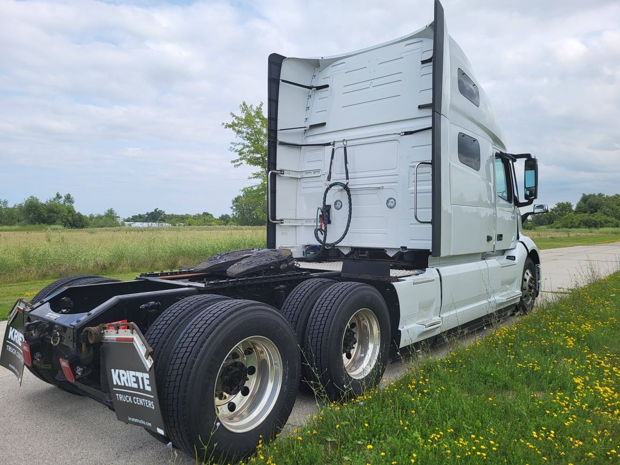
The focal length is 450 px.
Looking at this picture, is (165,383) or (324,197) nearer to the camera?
(165,383)

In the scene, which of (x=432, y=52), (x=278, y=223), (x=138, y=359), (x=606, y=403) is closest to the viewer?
(x=138, y=359)

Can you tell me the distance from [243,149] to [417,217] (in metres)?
12.5

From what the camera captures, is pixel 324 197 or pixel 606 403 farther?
pixel 324 197

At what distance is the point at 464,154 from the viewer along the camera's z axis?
209 inches

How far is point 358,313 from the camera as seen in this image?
380 cm

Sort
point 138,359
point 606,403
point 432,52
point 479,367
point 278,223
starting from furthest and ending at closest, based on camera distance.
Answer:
point 278,223 > point 432,52 > point 479,367 > point 606,403 > point 138,359

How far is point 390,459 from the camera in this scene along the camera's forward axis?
248 cm

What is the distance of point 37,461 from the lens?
8.89 feet

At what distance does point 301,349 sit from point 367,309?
70 centimetres

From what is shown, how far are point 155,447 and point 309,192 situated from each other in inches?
146

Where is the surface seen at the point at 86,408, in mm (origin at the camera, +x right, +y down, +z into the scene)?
(-1767, 1394, 3525)

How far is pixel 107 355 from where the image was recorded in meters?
2.50

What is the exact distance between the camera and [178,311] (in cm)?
271

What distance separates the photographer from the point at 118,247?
1330 centimetres

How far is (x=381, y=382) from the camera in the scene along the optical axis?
3.93m

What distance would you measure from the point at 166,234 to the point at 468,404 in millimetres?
19443

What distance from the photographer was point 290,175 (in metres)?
5.88

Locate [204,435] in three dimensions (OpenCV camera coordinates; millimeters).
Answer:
(-562, 1077, 2373)

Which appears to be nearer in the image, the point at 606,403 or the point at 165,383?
the point at 165,383

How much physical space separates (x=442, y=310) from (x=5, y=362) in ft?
13.2

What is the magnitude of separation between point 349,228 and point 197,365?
11.2 feet

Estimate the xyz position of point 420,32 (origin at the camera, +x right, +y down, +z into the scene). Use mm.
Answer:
(1245, -2247, 5027)
